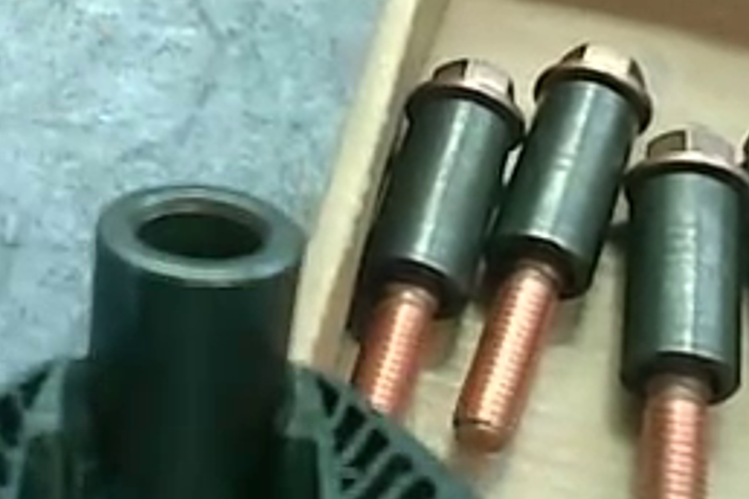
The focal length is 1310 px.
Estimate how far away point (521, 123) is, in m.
0.223
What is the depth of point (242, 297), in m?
0.111
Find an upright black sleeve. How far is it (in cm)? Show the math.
Location: (190, 297)
Edges: (88, 385), (282, 405)
Apparent span = sqrt((282 - 88)^2 + (405 - 385)^2) = 195 px
Physical span ≈ 1.7 cm
Distance from the camera = focal length * physical span / apparent span = 1310 * 1.7 / 195 = 11.4 cm
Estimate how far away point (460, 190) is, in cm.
21.1
